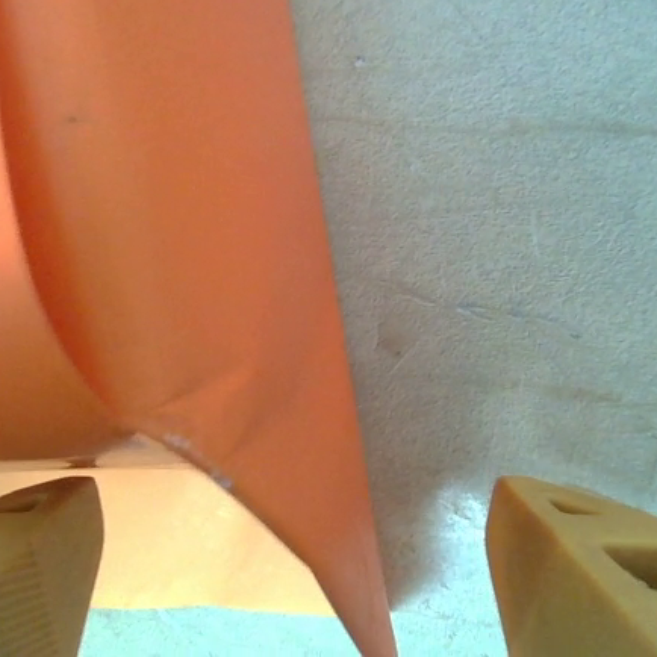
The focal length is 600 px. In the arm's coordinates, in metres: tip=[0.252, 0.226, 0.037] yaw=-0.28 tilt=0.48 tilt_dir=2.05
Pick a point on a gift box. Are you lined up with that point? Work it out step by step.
Gift box: at (182, 544)
Where the gripper would land: (342, 445)
Error right in the image ≈ -0.038 m
Error up in the image ≈ -0.028 m
Image right, in the arm's axes = (cos(yaw), sin(yaw)) = (cos(-0.28), sin(-0.28)) = (0.961, -0.276)
Image up, in the arm's axes = (-sin(yaw), cos(yaw)) = (0.276, 0.961)
Move = error right · image right + error up · image up = -0.038 · (0.961, -0.276) + (-0.028) · (0.276, 0.961) = (-0.044, -0.016) m
Target = tip + move = (0.252, 0.226) + (-0.044, -0.016) = (0.208, 0.210) m
Length of the move = √((-0.044)² + (-0.016)²) = 0.047 m
Lined up (within 0.02 m)? 0.047 ≥ 0.02, so no
